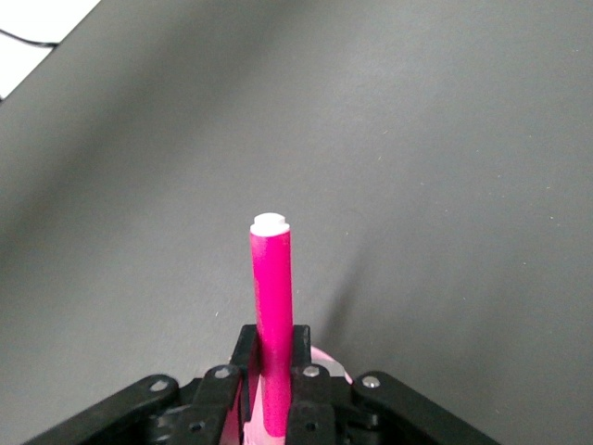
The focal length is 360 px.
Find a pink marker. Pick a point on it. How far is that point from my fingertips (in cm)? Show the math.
Where the fingertips would meet: pixel (276, 362), depth ≈ 16.4 cm
Pink marker: pixel (271, 231), depth ≈ 13.0 cm
Forward = object depth - fingertip depth = 13.0 - 16.4 = -3.4 cm
Right of the fingertips ≈ 0.0 cm
Down from the fingertips ≈ -6.0 cm
Straight-line distance = √(forward² + right² + down²) = √((-3.4)² + 0.0² + (-6.0)²) = 6.9 cm
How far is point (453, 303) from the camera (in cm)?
28.4
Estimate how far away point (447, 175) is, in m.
0.320
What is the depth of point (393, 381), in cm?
11.2
